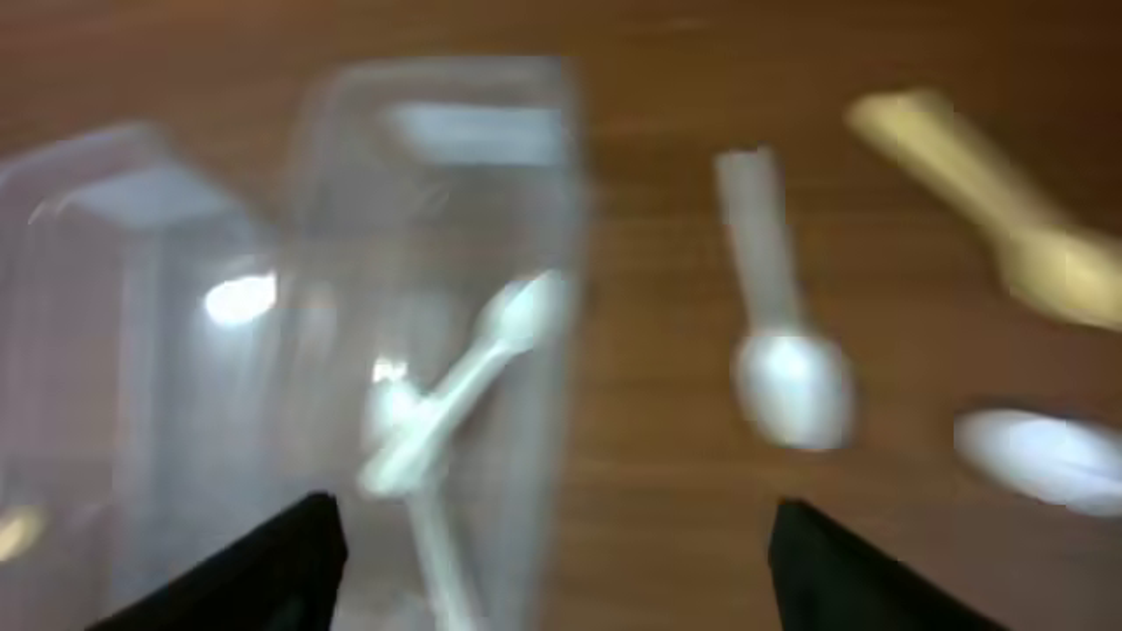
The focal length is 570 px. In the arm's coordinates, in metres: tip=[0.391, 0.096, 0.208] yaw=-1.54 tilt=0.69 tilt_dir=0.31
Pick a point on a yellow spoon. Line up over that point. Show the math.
Yellow spoon: pixel (1058, 260)
Where the gripper would land: (648, 469)
Gap right in the image ≈ 0.205 m
Gap up in the image ≈ 0.103 m
Image right, in the arm's axes = (cos(yaw), sin(yaw)) = (cos(-1.54), sin(-1.54)) = (0.031, -1.000)
Image up, in the arm's axes = (-sin(yaw), cos(yaw)) = (1.000, 0.031)
Move = gap right * image right + gap up * image up = 0.205 * (0.031, -1.000) + 0.103 * (1.000, 0.031) = (0.109, -0.202) m
Target = tip + move = (0.391, 0.096) + (0.109, -0.202) = (0.500, -0.106) m
Length of the move = sqrt(0.109^2 + (-0.202)^2) = 0.230 m
Lined up before the move (within 0.02 m)? 0.230 >= 0.02, so no
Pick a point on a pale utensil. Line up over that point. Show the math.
Pale utensil: pixel (789, 365)
Where the gripper would land: (648, 469)
Gap right in the image ≈ 0.077 m
Gap up in the image ≈ 0.055 m
Image right, in the arm's axes = (cos(yaw), sin(yaw)) = (cos(-1.54), sin(-1.54)) = (0.031, -1.000)
Image up, in the arm's axes = (-sin(yaw), cos(yaw)) = (1.000, 0.031)
Move = gap right * image right + gap up * image up = 0.077 * (0.031, -1.000) + 0.055 * (1.000, 0.031) = (0.057, -0.075) m
Target = tip + move = (0.391, 0.096) + (0.057, -0.075) = (0.448, 0.021) m
Length of the move = sqrt(0.057^2 + (-0.075)^2) = 0.094 m
Lined up before the move (within 0.02 m)? 0.094 >= 0.02, so no
